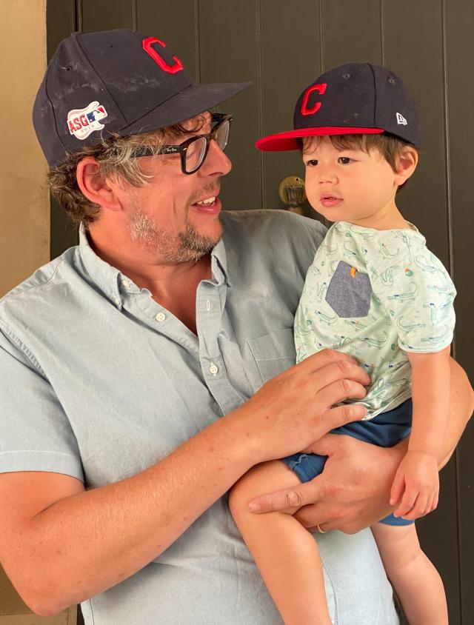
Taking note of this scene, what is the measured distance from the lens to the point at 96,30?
6.84 feet

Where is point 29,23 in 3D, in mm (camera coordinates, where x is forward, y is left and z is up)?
(2033, 533, 742)

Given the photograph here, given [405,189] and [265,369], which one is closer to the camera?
[265,369]

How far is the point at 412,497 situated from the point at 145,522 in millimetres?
399

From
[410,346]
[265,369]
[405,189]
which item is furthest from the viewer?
[405,189]

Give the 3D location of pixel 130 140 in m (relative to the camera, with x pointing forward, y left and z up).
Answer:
(1.41, 0.19, 0.31)

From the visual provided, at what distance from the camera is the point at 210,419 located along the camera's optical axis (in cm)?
134

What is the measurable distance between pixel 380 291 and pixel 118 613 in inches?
26.2

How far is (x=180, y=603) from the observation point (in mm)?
1236

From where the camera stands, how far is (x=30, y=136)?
204cm

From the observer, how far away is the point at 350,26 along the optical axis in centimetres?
200

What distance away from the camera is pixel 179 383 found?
1.33 m

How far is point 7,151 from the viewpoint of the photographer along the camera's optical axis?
6.66ft

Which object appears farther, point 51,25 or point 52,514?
point 51,25

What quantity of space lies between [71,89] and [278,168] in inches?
29.9

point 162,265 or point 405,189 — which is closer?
point 162,265

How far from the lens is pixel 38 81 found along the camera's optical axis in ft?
6.69

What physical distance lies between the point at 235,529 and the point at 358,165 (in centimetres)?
61

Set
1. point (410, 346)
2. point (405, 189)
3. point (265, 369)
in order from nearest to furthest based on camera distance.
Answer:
point (410, 346) < point (265, 369) < point (405, 189)

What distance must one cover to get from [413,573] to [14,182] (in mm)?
1353

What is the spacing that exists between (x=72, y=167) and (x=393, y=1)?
99 cm

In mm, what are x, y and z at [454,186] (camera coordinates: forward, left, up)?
(1994, -547, 316)

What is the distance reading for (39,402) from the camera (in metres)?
1.28
